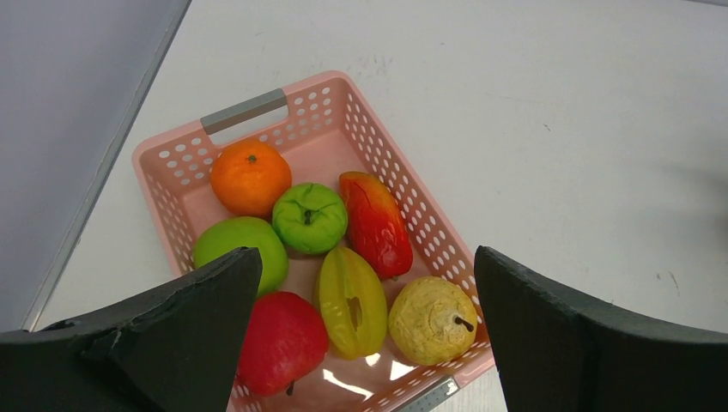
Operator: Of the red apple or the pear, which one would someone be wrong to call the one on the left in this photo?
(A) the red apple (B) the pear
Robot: B
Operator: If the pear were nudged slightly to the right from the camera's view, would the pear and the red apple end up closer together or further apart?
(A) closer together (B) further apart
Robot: B
